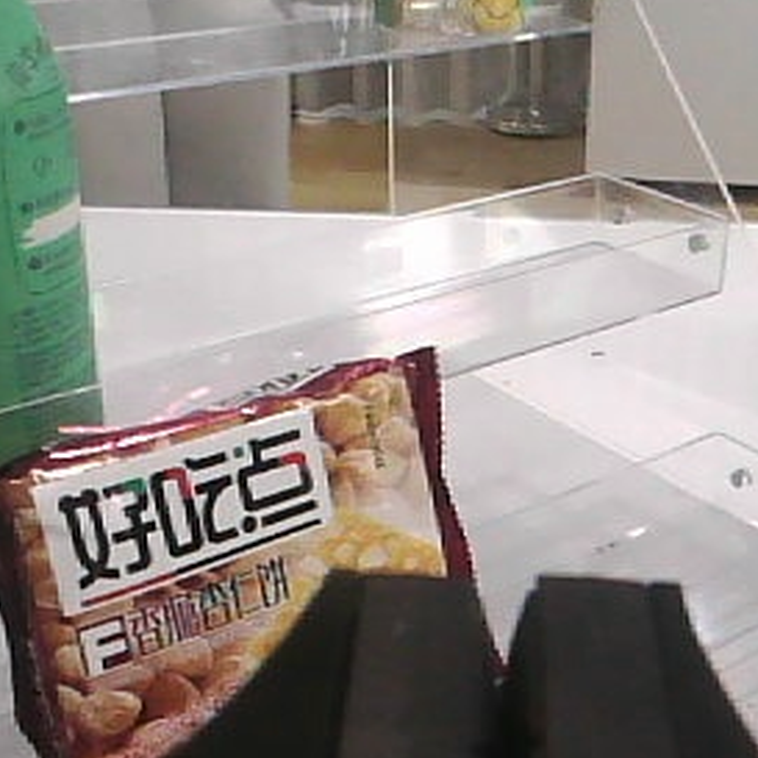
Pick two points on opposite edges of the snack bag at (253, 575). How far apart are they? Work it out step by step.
True size ~ 13.4 cm
Edges: (10, 649), (454, 516)
Size in pixels = sqrt((454 - 10)**2 + (649 - 516)**2) = 463 px
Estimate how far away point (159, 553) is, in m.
0.358
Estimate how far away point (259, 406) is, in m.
0.382
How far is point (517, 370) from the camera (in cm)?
70.9
